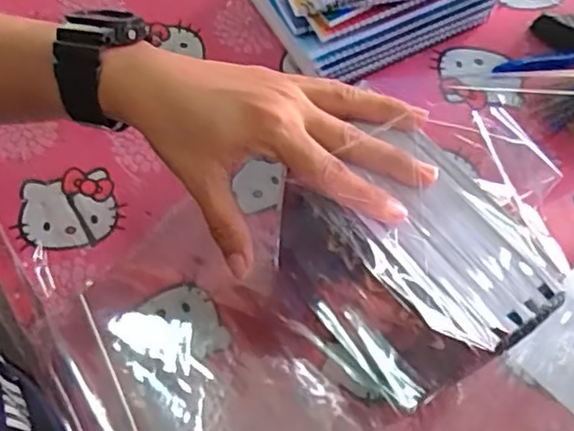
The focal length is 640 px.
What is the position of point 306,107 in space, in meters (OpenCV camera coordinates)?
(0.010, -0.056, 0.331)

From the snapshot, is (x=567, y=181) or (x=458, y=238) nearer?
(x=458, y=238)

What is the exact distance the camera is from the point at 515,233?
0.32 meters

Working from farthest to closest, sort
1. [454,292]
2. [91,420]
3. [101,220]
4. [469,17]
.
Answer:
1. [469,17]
2. [101,220]
3. [91,420]
4. [454,292]

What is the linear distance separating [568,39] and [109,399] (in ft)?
1.79

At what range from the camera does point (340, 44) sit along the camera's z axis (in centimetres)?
55.2

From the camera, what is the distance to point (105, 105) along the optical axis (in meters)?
0.33

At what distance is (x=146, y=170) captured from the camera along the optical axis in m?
0.55

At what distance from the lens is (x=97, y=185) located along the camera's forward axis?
54.6cm

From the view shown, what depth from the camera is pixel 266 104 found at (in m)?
0.32

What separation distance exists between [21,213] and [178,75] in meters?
0.28

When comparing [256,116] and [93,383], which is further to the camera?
[93,383]

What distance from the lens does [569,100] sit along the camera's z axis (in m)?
0.56

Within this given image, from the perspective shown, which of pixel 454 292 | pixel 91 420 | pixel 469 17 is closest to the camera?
pixel 454 292

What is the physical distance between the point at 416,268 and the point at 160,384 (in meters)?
0.25

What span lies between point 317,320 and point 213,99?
23.8 centimetres

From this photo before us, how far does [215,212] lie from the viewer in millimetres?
321

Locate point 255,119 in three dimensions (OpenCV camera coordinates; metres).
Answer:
(-0.016, -0.047, 0.316)

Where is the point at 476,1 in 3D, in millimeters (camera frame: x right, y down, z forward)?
(177, -200, 596)

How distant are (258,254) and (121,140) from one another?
0.538ft

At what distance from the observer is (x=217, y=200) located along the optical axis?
321mm

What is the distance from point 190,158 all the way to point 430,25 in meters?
0.35

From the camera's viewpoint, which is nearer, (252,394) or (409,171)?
(409,171)
